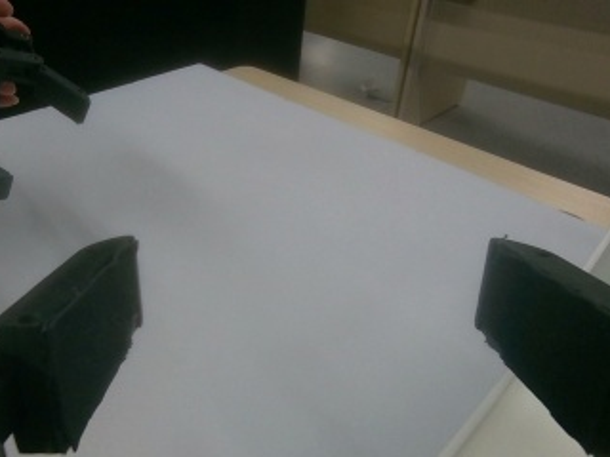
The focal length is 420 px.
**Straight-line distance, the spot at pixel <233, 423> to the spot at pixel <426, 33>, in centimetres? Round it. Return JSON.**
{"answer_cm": 174}

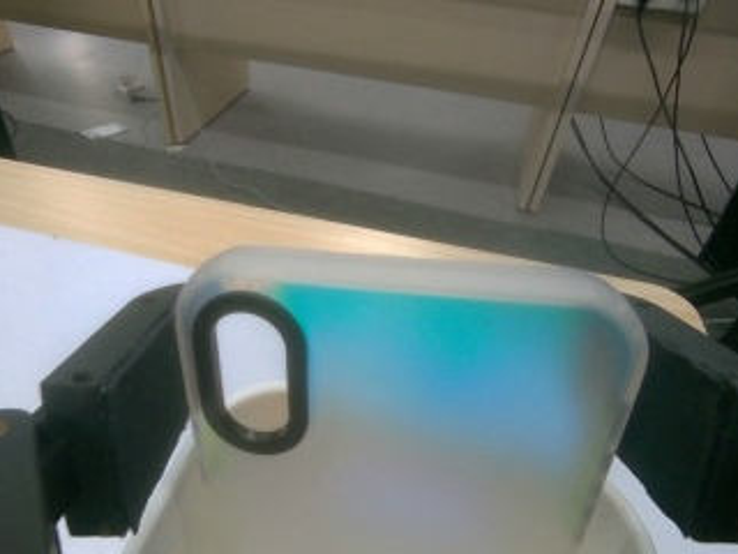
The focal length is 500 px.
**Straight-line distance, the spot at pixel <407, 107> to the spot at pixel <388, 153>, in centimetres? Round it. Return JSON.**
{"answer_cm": 42}

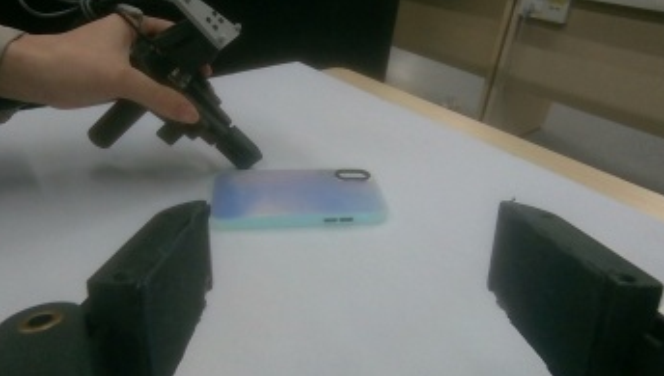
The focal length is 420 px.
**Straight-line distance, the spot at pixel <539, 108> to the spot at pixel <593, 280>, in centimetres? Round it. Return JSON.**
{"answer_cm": 227}

